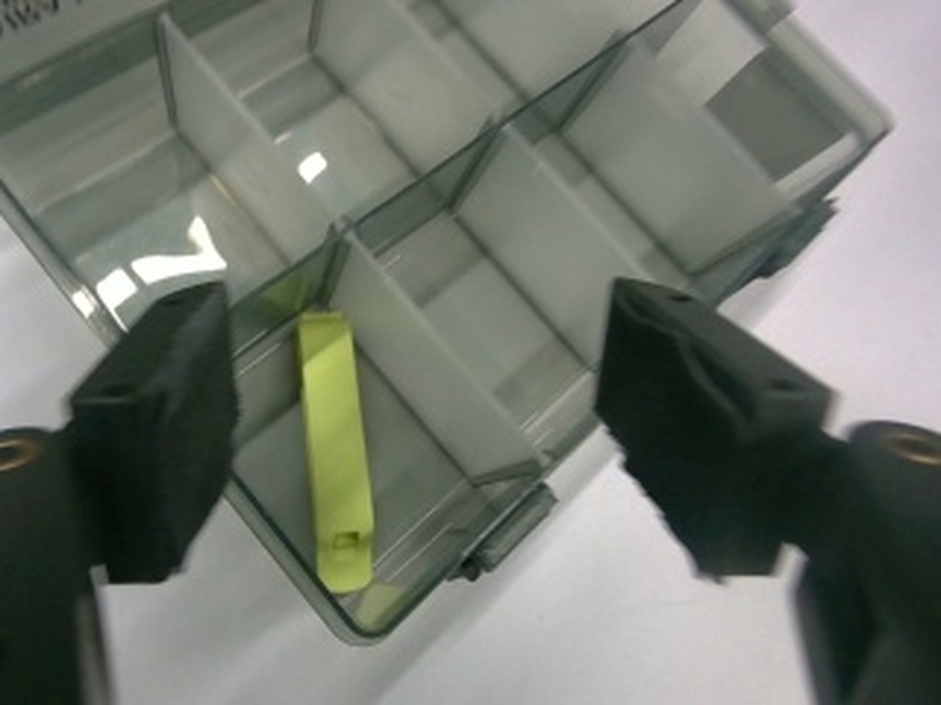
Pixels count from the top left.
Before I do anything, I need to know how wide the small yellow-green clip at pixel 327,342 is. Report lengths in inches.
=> 0.5 inches, roughly.
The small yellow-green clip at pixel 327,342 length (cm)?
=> It's about 6.6 centimeters long.
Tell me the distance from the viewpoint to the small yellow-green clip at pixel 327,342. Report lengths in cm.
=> Maybe 15.6 centimeters.
